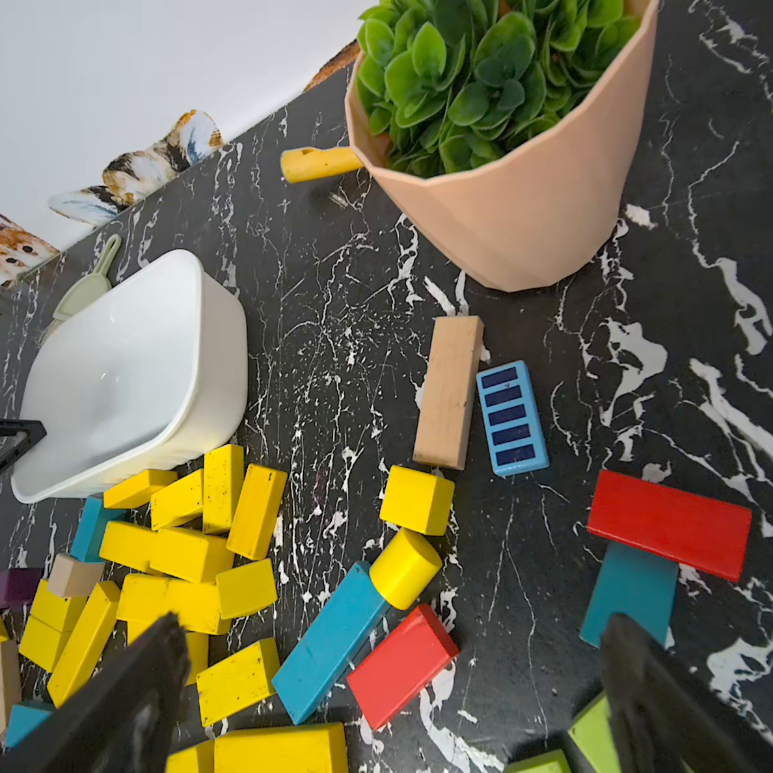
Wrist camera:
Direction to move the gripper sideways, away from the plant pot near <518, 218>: left.
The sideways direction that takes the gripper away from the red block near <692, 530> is left.
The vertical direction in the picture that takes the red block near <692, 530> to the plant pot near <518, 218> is up.
